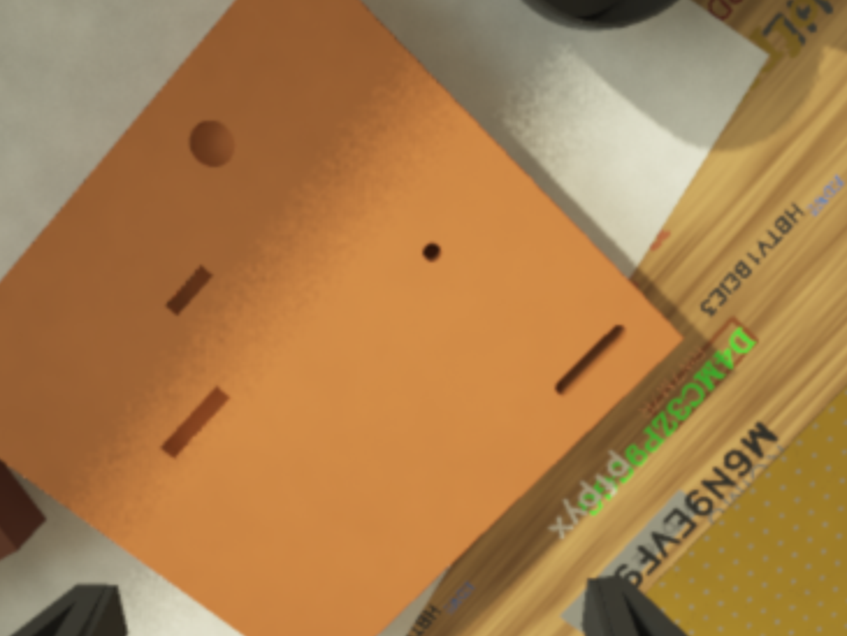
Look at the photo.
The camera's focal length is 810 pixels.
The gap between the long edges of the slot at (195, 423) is 6 millimetres.
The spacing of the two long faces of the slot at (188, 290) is 5 millimetres.
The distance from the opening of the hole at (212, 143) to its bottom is 5 millimetres.
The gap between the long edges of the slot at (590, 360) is 5 millimetres.
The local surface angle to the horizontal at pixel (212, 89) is 0 deg.
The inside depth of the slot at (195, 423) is 5 millimetres.
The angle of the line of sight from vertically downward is 12 deg.
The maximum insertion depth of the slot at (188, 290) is 6 millimetres.
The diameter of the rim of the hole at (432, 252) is 6 millimetres.
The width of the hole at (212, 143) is 13 millimetres.
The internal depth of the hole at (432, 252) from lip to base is 10 millimetres.
